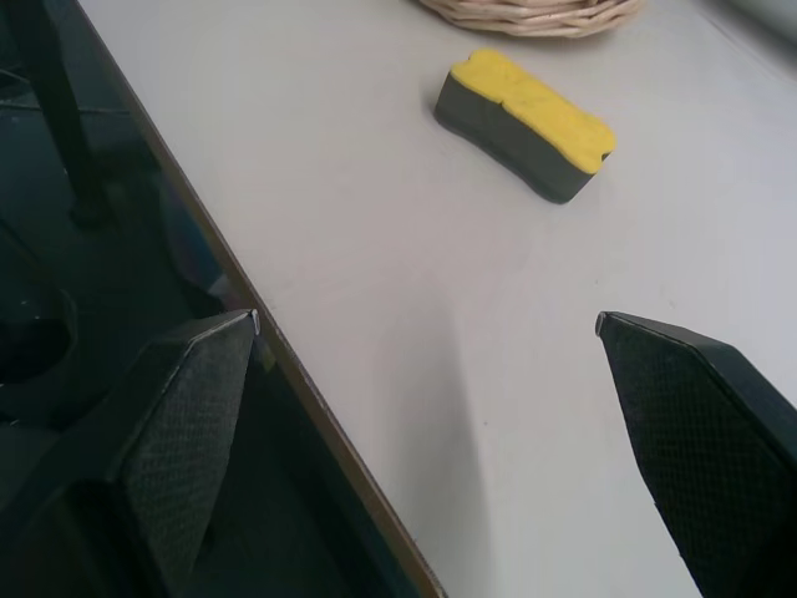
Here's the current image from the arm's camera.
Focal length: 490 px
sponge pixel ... (524, 122)
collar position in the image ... not visible
